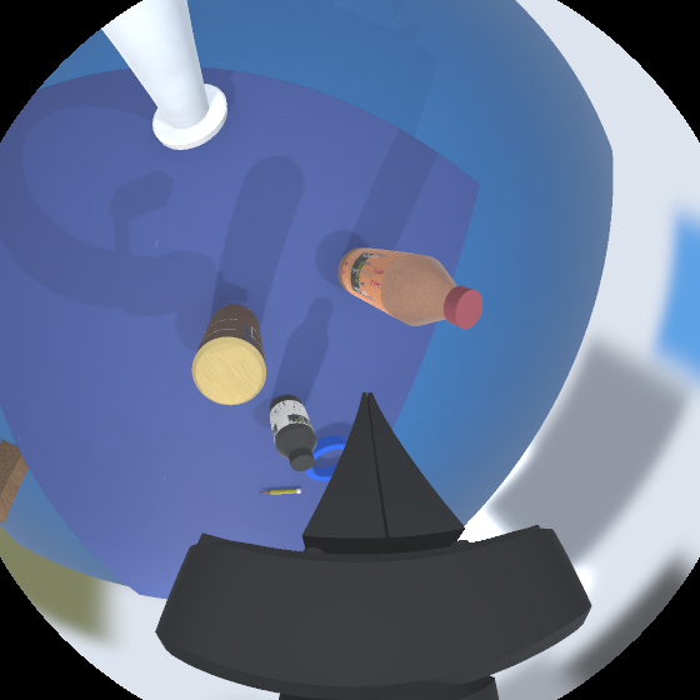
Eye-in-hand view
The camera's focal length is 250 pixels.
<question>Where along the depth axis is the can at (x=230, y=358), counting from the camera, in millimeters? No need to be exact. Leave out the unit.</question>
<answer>189</answer>
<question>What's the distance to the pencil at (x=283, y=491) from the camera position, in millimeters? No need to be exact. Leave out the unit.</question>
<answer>439</answer>
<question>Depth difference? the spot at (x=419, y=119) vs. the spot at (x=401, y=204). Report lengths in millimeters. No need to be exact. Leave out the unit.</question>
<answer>573</answer>
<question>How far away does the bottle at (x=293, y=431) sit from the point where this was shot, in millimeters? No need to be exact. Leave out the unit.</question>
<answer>294</answer>
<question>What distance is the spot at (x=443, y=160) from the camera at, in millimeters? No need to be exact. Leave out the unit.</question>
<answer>299</answer>
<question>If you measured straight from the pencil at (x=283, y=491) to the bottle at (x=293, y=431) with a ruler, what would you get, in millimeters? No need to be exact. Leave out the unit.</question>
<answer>242</answer>
